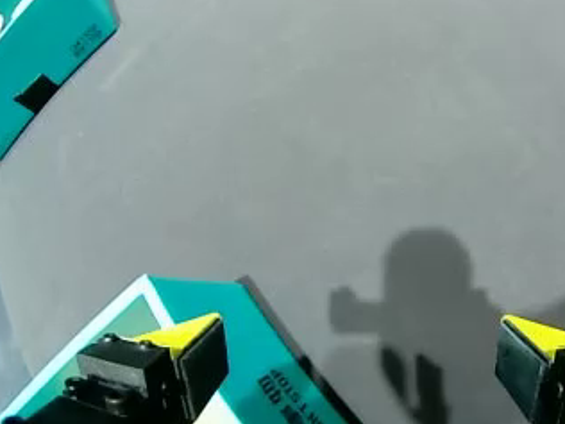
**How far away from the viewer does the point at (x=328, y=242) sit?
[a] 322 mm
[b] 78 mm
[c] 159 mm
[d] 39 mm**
a

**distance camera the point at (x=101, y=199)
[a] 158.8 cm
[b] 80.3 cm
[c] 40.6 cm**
c

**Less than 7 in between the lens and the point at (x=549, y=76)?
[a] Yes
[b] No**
b

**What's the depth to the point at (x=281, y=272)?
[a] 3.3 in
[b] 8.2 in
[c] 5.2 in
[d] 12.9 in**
d

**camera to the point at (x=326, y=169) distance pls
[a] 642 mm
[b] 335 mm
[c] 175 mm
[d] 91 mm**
b

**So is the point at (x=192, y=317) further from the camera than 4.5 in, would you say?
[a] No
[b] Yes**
b

